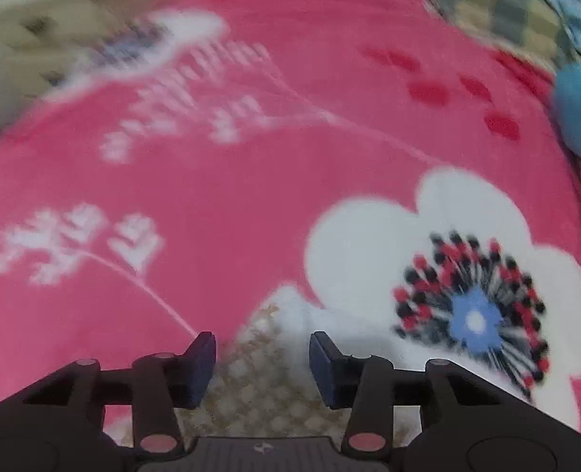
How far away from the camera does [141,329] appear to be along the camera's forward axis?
0.601 ft

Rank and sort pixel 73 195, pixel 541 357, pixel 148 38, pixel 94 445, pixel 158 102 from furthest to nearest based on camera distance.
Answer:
pixel 148 38, pixel 158 102, pixel 73 195, pixel 541 357, pixel 94 445

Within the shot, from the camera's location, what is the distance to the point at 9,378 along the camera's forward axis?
155mm

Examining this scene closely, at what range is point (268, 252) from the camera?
21.5 cm

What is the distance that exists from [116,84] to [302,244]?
262 millimetres

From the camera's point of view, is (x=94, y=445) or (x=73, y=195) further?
(x=73, y=195)

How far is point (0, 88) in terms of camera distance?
0.770m

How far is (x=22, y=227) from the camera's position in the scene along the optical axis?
21.6 cm

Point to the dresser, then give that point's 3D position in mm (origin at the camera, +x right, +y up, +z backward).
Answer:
(94, 8), at (-381, 468, -523)

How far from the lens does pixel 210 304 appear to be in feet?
0.639

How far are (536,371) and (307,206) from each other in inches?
7.34

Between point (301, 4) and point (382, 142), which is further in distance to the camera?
point (301, 4)

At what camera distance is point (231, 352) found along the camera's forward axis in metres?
0.180

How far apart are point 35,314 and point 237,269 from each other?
5.47 inches

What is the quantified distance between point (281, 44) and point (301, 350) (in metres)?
0.324

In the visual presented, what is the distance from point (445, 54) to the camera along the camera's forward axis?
360mm

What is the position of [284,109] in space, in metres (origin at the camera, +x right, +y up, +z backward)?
(-0.004, 0.108, -0.290)

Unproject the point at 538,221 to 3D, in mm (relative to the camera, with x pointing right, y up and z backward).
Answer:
(197, 13, -229)
